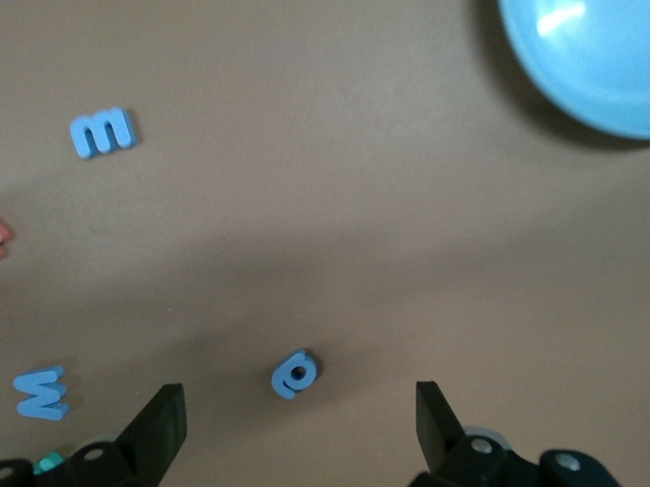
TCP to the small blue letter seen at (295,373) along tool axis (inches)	4.2
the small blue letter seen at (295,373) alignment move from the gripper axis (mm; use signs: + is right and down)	(-11, 43)
